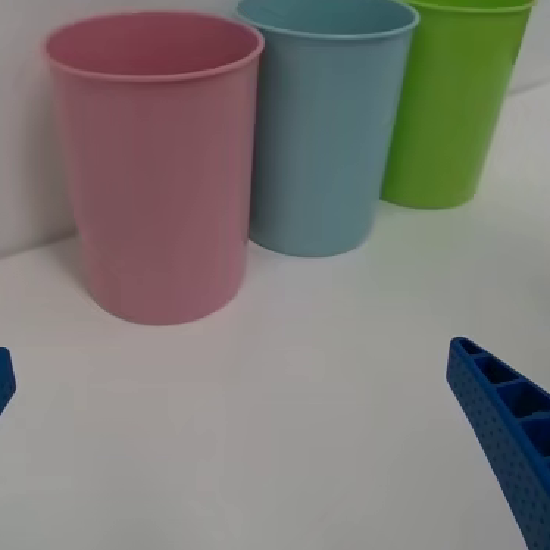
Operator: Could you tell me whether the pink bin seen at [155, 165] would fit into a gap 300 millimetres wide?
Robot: yep
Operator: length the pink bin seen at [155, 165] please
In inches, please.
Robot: 10.5 inches
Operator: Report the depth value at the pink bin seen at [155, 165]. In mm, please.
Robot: 406 millimetres
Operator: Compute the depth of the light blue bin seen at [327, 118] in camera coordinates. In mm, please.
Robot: 488 millimetres
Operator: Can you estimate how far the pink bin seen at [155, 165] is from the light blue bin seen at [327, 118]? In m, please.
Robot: 0.163 metres
